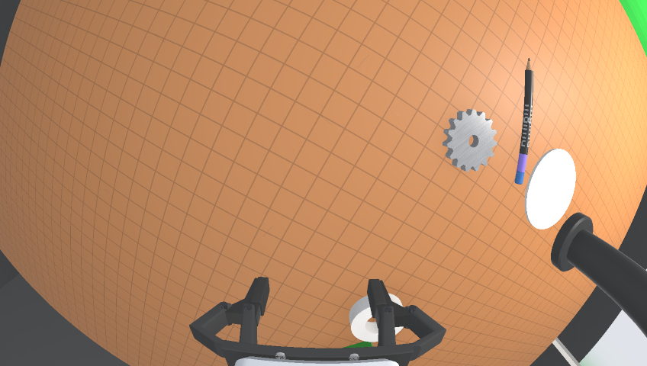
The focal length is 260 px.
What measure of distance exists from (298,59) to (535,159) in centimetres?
27.2

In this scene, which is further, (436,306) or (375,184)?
(436,306)

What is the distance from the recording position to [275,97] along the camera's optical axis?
0.21 metres

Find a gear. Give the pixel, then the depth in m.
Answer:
(461, 136), 0.212 m

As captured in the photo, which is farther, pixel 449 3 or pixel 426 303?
pixel 426 303

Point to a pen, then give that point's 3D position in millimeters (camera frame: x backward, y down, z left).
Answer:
[526,123], at (-212, -61, -209)

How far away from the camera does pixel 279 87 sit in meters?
0.21

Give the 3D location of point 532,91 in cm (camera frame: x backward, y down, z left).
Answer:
(-20.0, -9.4, -21.4)

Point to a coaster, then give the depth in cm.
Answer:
(549, 188), 23.7 cm

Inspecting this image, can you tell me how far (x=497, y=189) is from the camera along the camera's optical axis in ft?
0.78

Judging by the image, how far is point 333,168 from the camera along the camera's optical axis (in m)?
0.23

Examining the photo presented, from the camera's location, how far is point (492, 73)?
20.5 centimetres

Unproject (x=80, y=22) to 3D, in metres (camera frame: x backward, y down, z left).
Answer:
(-0.167, -0.183, 0.276)

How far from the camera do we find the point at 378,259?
0.832ft

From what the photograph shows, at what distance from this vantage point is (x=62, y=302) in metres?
0.28

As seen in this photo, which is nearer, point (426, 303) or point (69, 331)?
point (426, 303)

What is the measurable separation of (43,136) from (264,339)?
0.40m

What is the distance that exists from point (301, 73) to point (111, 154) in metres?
0.21

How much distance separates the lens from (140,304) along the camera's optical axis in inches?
10.52

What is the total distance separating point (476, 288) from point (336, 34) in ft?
1.06
